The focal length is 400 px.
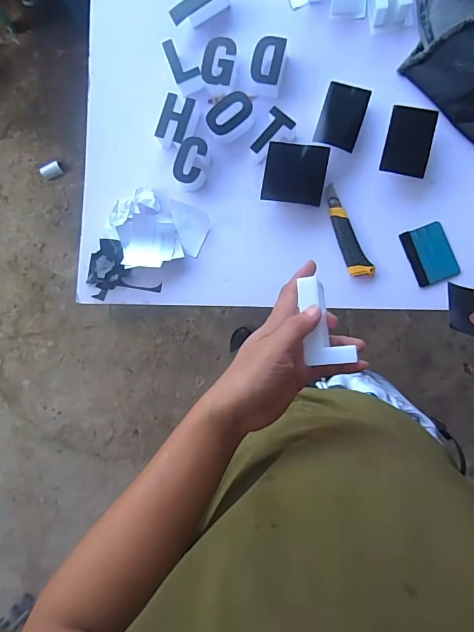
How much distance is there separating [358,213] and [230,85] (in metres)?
0.335

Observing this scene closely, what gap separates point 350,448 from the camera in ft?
1.234

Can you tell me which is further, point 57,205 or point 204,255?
point 57,205

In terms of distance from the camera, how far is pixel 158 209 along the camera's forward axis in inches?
28.72

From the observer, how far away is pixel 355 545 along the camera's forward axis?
265mm

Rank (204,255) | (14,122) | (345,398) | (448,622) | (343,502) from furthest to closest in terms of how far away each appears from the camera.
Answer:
(14,122) > (204,255) > (345,398) > (343,502) > (448,622)

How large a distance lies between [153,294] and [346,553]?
562mm

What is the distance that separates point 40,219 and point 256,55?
1222 mm

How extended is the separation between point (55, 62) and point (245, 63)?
130.6cm

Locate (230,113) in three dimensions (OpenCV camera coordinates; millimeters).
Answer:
(-11, -359, 704)

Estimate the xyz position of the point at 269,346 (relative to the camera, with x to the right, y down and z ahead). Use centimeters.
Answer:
(2.8, 2.6, 34.3)

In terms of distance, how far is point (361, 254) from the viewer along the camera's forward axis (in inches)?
27.00

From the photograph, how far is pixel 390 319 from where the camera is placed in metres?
1.371

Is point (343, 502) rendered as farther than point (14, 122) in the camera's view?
No

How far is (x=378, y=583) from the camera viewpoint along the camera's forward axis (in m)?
0.242

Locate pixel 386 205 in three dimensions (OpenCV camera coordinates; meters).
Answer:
(0.255, -0.188, 0.677)

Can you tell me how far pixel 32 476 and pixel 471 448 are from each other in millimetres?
1605

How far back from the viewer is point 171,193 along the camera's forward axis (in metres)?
0.740

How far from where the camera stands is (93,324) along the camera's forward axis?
1537 mm

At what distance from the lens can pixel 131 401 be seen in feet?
4.850

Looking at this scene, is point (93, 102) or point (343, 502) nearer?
point (343, 502)

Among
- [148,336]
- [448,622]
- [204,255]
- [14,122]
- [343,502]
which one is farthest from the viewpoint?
[14,122]

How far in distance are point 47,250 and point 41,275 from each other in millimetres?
105
